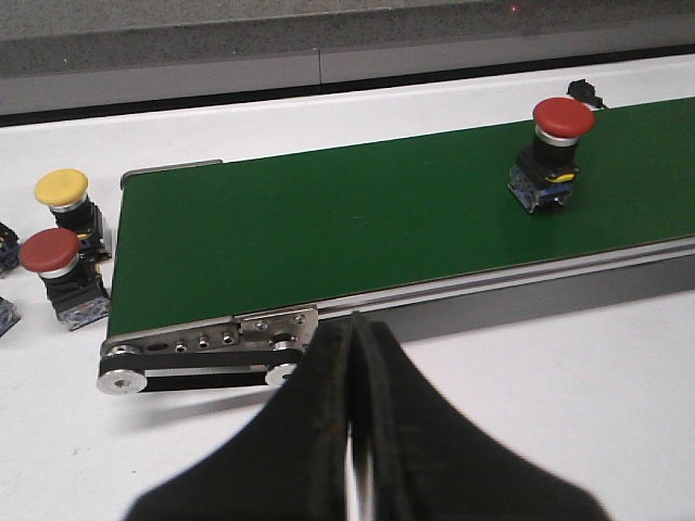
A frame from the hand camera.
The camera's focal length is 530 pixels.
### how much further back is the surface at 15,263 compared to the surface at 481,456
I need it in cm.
37.8

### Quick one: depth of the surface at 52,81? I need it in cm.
55.7

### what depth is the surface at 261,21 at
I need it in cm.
54.2

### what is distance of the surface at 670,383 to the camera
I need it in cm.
37.7

